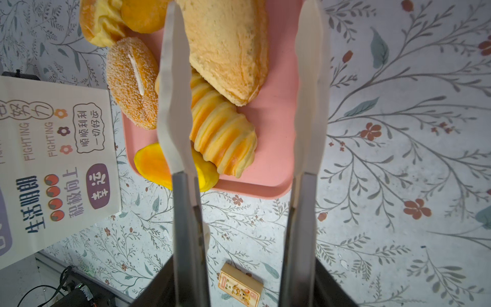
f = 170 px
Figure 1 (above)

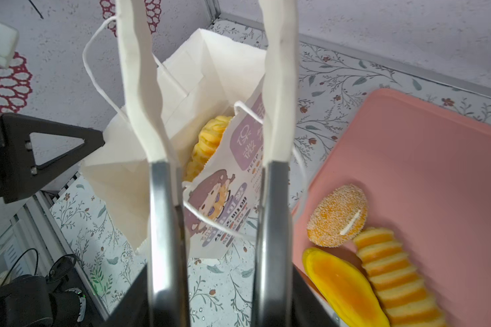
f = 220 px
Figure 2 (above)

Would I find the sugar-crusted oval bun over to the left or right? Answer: right
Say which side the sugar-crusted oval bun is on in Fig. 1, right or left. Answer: left
